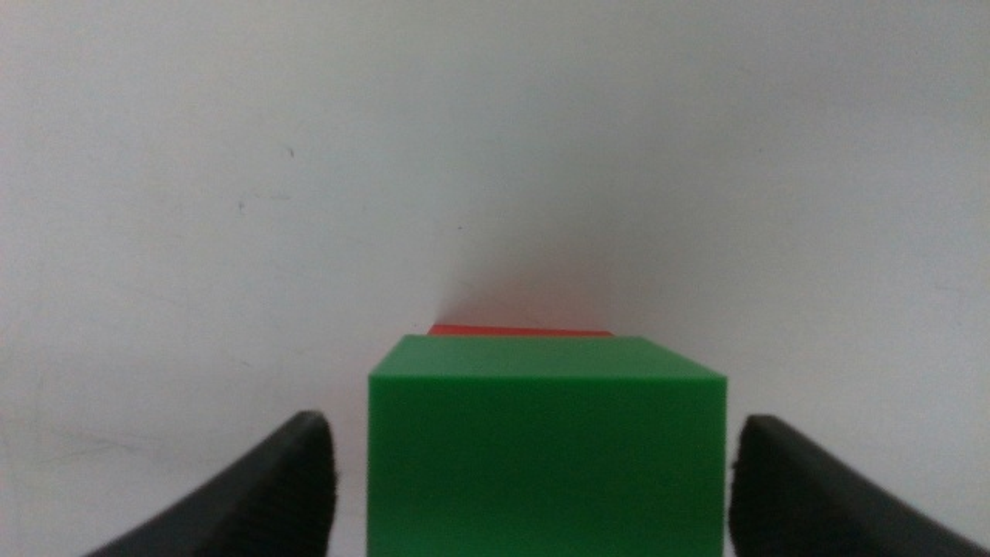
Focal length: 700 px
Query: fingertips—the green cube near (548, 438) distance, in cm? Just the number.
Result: 3.3
